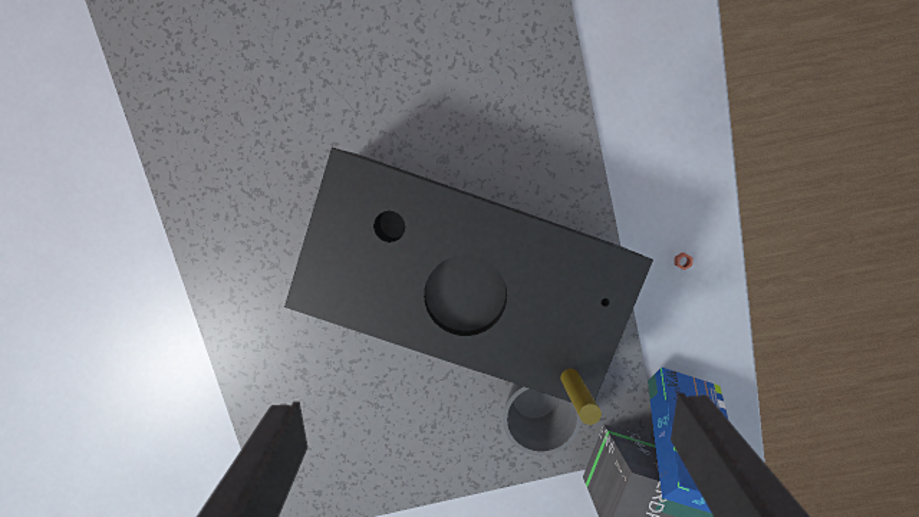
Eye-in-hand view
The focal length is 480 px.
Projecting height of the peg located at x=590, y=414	0.042 m
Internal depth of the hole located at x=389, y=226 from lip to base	0.021 m
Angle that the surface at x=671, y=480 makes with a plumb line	1 deg
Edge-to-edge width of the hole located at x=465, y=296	0.044 m
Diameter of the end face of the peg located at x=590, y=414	0.010 m
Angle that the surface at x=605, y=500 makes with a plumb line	0 deg
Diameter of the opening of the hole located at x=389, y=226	0.017 m
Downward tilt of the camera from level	81 deg
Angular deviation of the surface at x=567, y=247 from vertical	90 deg
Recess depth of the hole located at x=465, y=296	0.009 m
